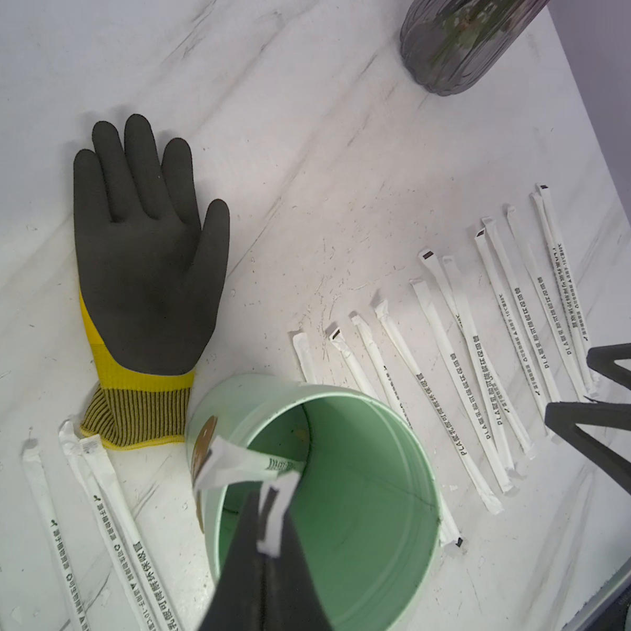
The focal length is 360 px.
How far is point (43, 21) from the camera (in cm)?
28.7
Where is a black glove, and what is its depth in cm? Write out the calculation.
Pixel: (152, 261)
Opposite edges: (148, 123), (158, 443)
Apparent size = √((158 - 148)² + (443 - 123)²) = 320 px
True size ≈ 23.2 cm
Distance = focal length · true size / apparent size = 360 · 23.2 / 320 = 26.1 cm
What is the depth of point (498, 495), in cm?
36.3
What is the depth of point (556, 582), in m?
0.37
